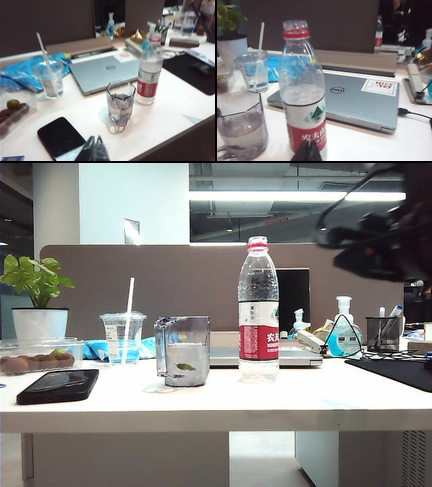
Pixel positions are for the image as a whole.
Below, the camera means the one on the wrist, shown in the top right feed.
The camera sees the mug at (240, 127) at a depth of 10.2 in.
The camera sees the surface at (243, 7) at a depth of 34.3 in.
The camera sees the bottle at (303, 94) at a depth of 8.3 in.
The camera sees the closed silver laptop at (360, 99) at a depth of 16.7 in.
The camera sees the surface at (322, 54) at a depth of 30.1 in.
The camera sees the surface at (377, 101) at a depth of 16.3 in.
